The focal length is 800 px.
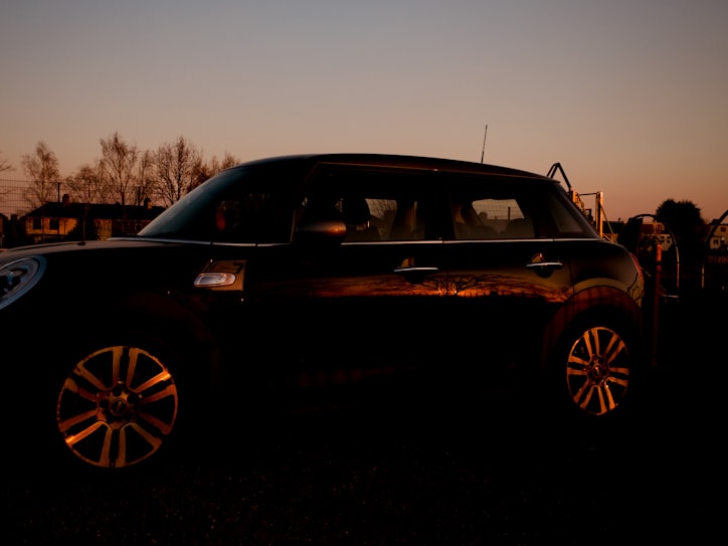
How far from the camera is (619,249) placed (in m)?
5.71

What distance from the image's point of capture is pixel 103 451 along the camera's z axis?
3758 millimetres

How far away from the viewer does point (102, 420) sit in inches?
148

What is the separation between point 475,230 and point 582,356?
3.79 ft

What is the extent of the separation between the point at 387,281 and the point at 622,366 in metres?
2.09

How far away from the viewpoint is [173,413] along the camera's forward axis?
389cm

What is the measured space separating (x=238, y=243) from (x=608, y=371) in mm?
2797

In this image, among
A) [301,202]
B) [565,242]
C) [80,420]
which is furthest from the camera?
[565,242]

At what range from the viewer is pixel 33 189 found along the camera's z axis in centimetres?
2067

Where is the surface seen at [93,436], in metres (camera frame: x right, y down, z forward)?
(-1.29, 0.78, 3.75)

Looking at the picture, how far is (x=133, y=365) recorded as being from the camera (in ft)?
12.3

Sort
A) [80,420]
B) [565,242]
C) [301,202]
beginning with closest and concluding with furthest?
1. [80,420]
2. [301,202]
3. [565,242]

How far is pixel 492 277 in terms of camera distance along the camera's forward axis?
191 inches

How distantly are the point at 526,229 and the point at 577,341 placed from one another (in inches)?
31.3

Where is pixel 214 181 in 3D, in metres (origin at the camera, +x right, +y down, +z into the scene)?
(-0.94, -0.58, 5.02)

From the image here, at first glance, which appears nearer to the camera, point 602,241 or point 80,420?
point 80,420

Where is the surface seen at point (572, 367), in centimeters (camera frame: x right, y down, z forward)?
(135, 61, 532)

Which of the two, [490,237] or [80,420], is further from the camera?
[490,237]

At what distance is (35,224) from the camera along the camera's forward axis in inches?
990

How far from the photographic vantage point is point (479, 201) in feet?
16.9

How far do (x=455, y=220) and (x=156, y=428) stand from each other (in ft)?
7.15

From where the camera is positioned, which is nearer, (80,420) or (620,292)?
(80,420)

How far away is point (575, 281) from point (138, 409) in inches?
114
